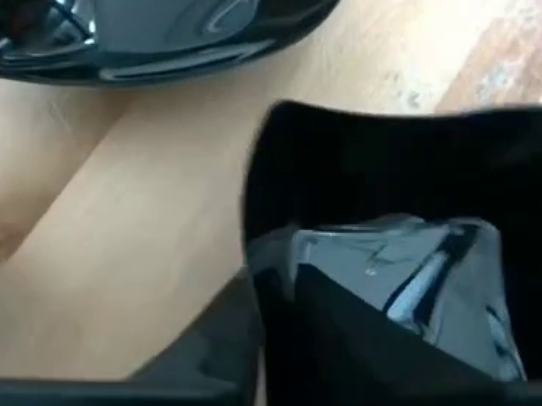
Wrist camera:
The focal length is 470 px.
Measured in 3D, the distance from the square plate at (x=472, y=232) to the wavy-edged plate at (x=168, y=5) is 9.8 cm.
Taking depth into account, the spot at (x=469, y=303) and the spot at (x=501, y=37) are 8.3 cm apart.
Comparing the square plate at (x=472, y=232) with the spot at (x=360, y=351), the nearer to the camera is the spot at (x=360, y=351).
In this photo, of the spot at (x=370, y=342) and the wavy-edged plate at (x=168, y=5), the one closer to the camera is the spot at (x=370, y=342).
The distance from the spot at (x=381, y=283) to the spot at (x=436, y=67) is 6.9 cm.
The spot at (x=436, y=67) has a depth from the camera of 14.0 cm.
The spot at (x=370, y=342) and the spot at (x=360, y=351) are 0.4 cm apart.
Taking the spot at (x=381, y=283) as the reference, the spot at (x=501, y=37) is farther away by 3.7 cm.
